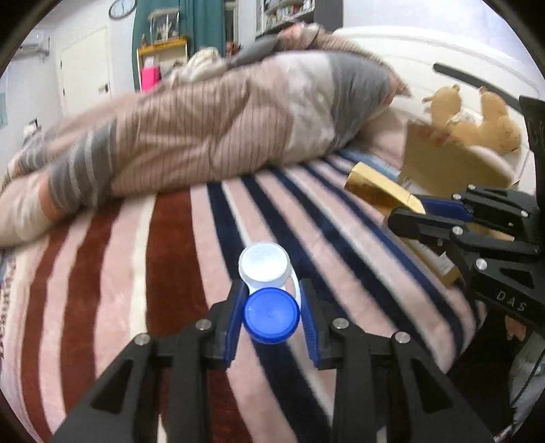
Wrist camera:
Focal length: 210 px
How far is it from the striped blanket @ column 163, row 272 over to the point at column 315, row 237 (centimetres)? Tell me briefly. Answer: Approximately 21.0 centimetres.
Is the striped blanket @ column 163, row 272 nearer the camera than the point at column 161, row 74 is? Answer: yes
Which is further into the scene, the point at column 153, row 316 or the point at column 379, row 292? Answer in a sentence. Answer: The point at column 379, row 292 lies farther out.
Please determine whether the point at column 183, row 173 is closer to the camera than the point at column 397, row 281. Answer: no
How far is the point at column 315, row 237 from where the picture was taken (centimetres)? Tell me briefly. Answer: About 29.0 centimetres.
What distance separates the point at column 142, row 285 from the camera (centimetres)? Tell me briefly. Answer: Roughly 21.7 centimetres.
